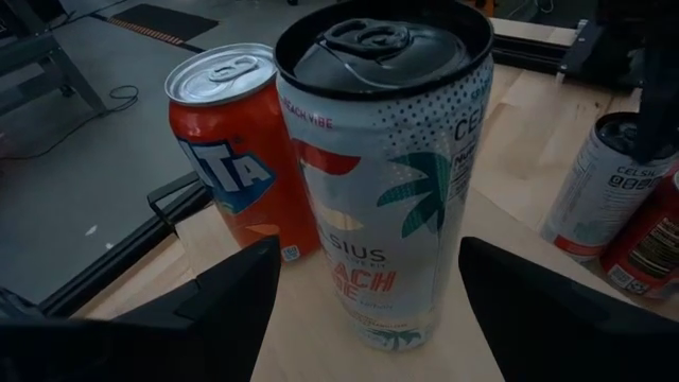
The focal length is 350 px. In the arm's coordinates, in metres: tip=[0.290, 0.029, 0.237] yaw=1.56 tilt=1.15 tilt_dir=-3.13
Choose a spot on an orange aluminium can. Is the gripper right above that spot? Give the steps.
Orange aluminium can: at (227, 125)
Going straight down, the gripper lands at: (373, 254)
Offset right in the image ≈ -0.058 m
Offset up in the image ≈ 0.060 m
Image right, in the arm's axes = (cos(yaw), sin(yaw)) = (cos(1.56), sin(1.56)) = (0.011, 1.000)
Image up, in the arm's axes = (-sin(yaw), cos(yaw)) = (-1.000, 0.011)
Move = offset right × image right + offset up × image up = -0.058 × (0.011, 1.000) + 0.060 × (-1.000, 0.011) = (-0.061, -0.057) m
Goal = tip + move = (0.290, 0.029) + (-0.061, -0.057) = (0.229, -0.028) m
Distance to move = √((-0.061)² + (-0.057)²) = 0.083 m
Lined up (within 0.02 m)? 0.083 ≥ 0.02, so no
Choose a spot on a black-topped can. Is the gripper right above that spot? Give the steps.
Black-topped can: at (385, 62)
Going straight down, the gripper lands at: (373, 254)
Offset right in the image ≈ 0.006 m
Offset up in the image ≈ 0.025 m
Image right, in the arm's axes = (cos(yaw), sin(yaw)) = (cos(1.56), sin(1.56)) = (0.011, 1.000)
Image up, in the arm's axes = (-sin(yaw), cos(yaw)) = (-1.000, 0.011)
Move = offset right × image right + offset up × image up = 0.006 × (0.011, 1.000) + 0.025 × (-1.000, 0.011) = (-0.025, 0.006) m
Goal = tip + move = (0.290, 0.029) + (-0.025, 0.006) = (0.265, 0.035) m
Distance to move = √((-0.025)² + 0.006²) = 0.026 m
Lined up (within 0.02 m)? 0.026 ≥ 0.02, so no
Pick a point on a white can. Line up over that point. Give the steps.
White can: at (609, 185)
Going straight down, the gripper lands at: (373, 254)
Offset right in the image ≈ 0.190 m
Offset up in the image ≈ 0.127 m
Image right, in the arm's axes = (cos(yaw), sin(yaw)) = (cos(1.56), sin(1.56)) = (0.011, 1.000)
Image up, in the arm's axes = (-sin(yaw), cos(yaw)) = (-1.000, 0.011)
Move = offset right × image right + offset up × image up = 0.190 × (0.011, 1.000) + 0.127 × (-1.000, 0.011) = (-0.125, 0.191) m
Goal = tip + move = (0.290, 0.029) + (-0.125, 0.191) = (0.165, 0.220) m
Distance to move = √((-0.125)² + 0.191²) = 0.228 m
Lined up to begin with (within 0.02 m)? 0.228 ≥ 0.02, so no
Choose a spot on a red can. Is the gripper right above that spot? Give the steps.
Red can: at (640, 259)
Going straight down, the gripper lands at: (373, 254)
Offset right in the image ≈ 0.236 m
Offset up in the image ≈ 0.106 m
Image right, in the arm's axes = (cos(yaw), sin(yaw)) = (cos(1.56), sin(1.56)) = (0.011, 1.000)
Image up, in the arm's axes = (-sin(yaw), cos(yaw)) = (-1.000, 0.011)
Move = offset right × image right + offset up × image up = 0.236 × (0.011, 1.000) + 0.106 × (-1.000, 0.011) = (-0.103, 0.237) m
Goal = tip + move = (0.290, 0.029) + (-0.103, 0.237) = (0.187, 0.266) m
Distance to move = √((-0.103)² + 0.237²) = 0.258 m
Lined up (within 0.02 m)? 0.258 ≥ 0.02, so no
